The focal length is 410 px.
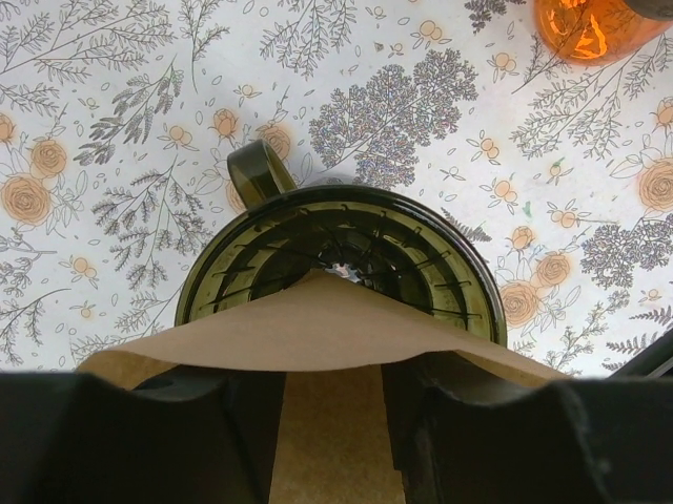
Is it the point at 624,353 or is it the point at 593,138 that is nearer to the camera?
the point at 593,138

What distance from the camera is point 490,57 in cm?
30.0

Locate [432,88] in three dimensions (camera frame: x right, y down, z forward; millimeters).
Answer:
(71, -125, 305)

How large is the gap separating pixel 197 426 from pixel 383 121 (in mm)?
290

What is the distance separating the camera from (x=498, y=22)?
0.294 m

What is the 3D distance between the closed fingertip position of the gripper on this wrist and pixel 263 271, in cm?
2.9

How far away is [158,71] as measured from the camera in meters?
0.303

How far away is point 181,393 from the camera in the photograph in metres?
0.066

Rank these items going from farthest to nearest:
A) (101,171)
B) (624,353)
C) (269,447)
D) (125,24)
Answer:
(624,353) → (101,171) → (125,24) → (269,447)

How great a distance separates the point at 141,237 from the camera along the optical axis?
1.093 feet

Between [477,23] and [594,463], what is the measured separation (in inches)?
13.09

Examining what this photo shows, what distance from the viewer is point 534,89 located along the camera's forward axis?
305 millimetres

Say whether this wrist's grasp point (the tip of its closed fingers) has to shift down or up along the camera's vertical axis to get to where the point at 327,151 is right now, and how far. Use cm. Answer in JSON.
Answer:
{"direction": "up", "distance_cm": 10.0}

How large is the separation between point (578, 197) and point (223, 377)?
1.094 feet

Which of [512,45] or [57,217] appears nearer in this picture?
[512,45]

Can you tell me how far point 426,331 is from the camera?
10.9 cm

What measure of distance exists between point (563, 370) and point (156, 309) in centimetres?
35.9

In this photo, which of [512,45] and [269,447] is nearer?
[269,447]

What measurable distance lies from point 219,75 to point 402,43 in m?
0.137

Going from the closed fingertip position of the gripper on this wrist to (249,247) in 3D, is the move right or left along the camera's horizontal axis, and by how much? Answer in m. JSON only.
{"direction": "left", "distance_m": 0.027}

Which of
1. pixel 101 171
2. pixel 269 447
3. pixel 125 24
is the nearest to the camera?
pixel 269 447

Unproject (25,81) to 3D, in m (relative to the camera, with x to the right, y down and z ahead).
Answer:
(-0.235, -0.131, 0.305)

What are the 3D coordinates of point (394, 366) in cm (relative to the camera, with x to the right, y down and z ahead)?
(1.5, 2.8, 10.5)

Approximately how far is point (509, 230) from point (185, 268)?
26.7cm

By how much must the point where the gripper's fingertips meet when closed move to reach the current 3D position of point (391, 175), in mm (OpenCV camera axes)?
(44, -82, 171)

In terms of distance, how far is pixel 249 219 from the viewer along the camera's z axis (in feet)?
0.398

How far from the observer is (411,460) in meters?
0.085
